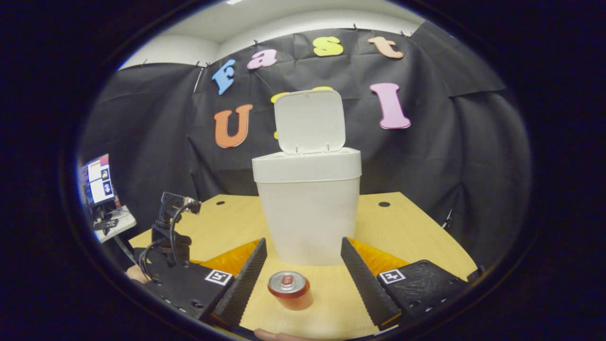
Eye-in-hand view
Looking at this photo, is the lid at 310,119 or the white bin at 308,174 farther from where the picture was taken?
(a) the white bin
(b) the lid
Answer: (b)
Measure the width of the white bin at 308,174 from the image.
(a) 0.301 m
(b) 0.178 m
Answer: (b)
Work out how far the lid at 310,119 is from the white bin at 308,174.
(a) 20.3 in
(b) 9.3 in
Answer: (b)
